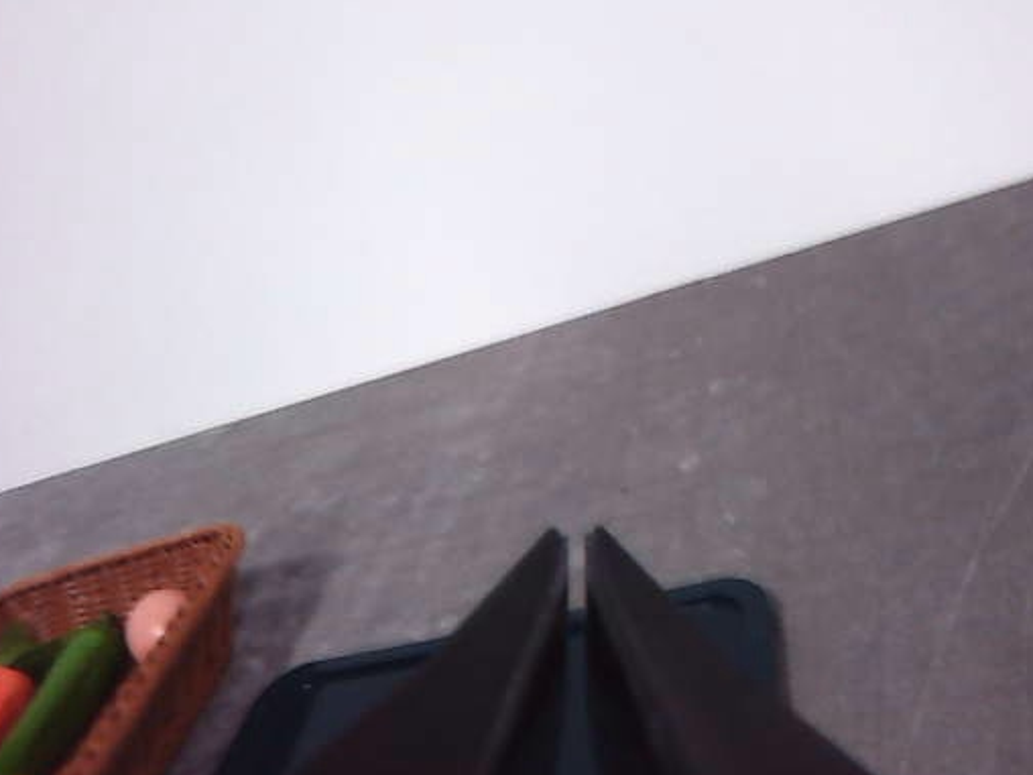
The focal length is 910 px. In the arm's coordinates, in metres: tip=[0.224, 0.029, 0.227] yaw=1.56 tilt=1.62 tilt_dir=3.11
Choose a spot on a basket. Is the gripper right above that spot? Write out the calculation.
Basket: pixel (123, 755)
Spot straight below the gripper: below the picture
Gap right in the picture ≈ -0.278 m
Gap up in the picture ≈ 0.225 m
Picture right, in the arm's axes = (cos(yaw), sin(yaw)) = (cos(1.56), sin(1.56)) = (0.011, 1.000)
Picture up, in the arm's axes = (-sin(yaw), cos(yaw)) = (-1.000, 0.011)
Move = gap right × picture right + gap up × picture up = -0.278 × (0.011, 1.000) + 0.225 × (-1.000, 0.011) = (-0.228, -0.276) m
New position = tip + move = (0.224, 0.029) + (-0.228, -0.276) = (-0.004, -0.247) m
Length of the move = √((-0.228)² + (-0.276)²) = 0.358 m
Lined up (within 0.02 m)? 0.358 ≥ 0.02, so no
